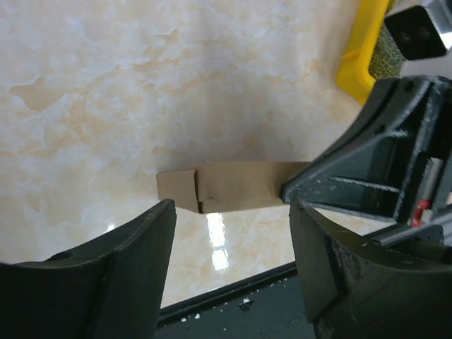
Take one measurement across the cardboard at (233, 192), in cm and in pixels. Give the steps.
Real size: about 3.4 cm
Endpoints: (233, 162), (233, 210)
Apparent size = 210 - 162 = 48 px
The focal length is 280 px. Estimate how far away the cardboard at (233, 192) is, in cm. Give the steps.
Distance = focal length * real size / apparent size = 280 * 3.4 / 48 = 19.8 cm
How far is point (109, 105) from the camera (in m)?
0.285
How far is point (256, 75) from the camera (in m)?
0.362
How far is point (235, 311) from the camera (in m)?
0.351
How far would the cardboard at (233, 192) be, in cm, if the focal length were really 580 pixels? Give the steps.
Distance = focal length * real size / apparent size = 580 * 3.4 / 48 = 41.1 cm
